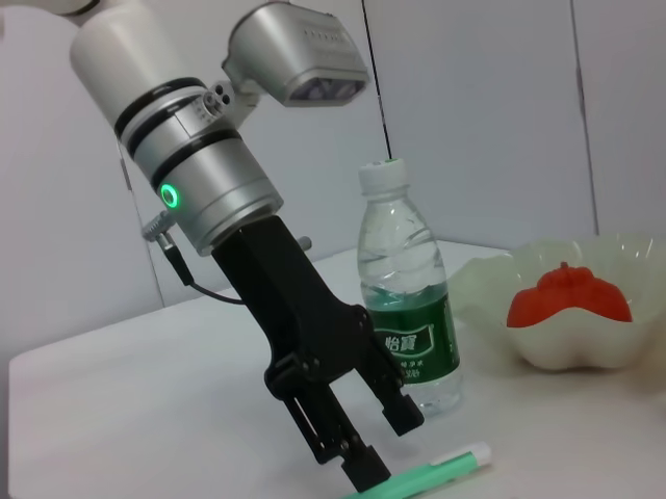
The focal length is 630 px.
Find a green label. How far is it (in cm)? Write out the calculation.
Pixel: (406, 313)
Endpoints: (410, 309), (424, 382)
Size in the image = √((424 - 410)² + (382 - 309)²) = 74 px
Real size ≈ 5.1 cm
Depth = focal length · real size / size in the image = 630 · 5.1 / 74 = 43.4 cm
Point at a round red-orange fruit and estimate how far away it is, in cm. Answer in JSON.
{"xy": [571, 296], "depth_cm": 45.4}
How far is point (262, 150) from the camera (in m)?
0.921
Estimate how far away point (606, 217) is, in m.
0.664
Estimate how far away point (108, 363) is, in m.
0.706
